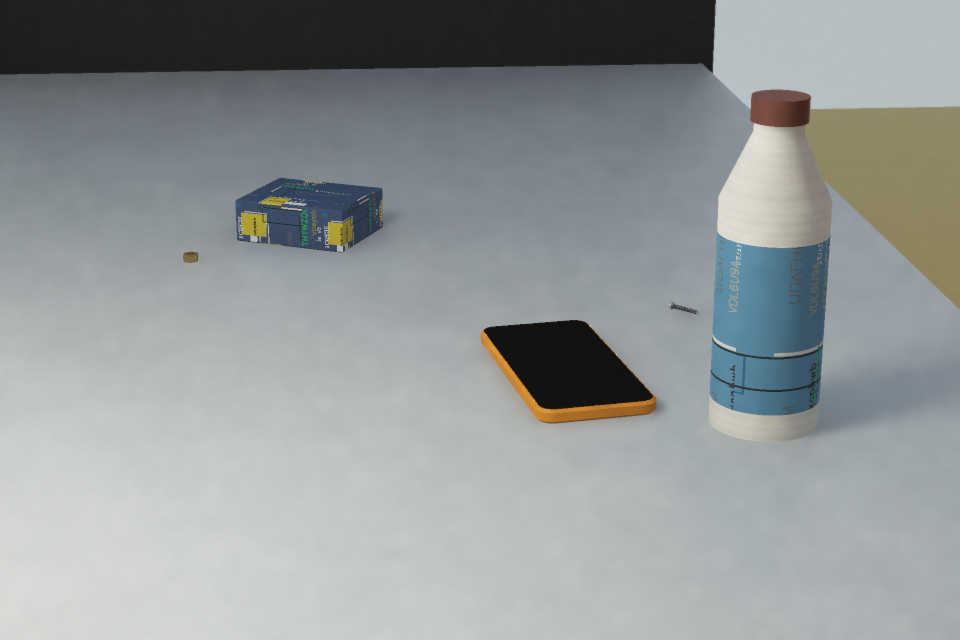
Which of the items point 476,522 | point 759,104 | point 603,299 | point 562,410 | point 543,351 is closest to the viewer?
point 476,522

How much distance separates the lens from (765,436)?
3.047 ft

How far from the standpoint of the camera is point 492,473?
891 millimetres

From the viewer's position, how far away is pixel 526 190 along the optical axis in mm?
1416

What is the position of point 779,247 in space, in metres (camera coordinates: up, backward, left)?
(0.037, -0.895, -0.152)

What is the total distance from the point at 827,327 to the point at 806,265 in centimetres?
21.0

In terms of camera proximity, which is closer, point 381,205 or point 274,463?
point 274,463

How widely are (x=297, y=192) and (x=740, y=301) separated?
473mm

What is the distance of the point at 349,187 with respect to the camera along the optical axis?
1.305 m

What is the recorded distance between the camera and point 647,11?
1901 millimetres

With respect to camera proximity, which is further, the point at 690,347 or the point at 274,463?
the point at 690,347

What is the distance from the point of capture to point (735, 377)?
92.5cm

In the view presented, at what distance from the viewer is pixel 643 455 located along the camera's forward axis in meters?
0.913

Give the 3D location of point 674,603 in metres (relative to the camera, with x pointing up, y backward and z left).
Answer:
(-0.122, -0.762, -0.084)

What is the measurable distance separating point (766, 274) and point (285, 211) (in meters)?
0.462

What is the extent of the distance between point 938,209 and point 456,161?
10.996 ft

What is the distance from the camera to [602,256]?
4.086 ft
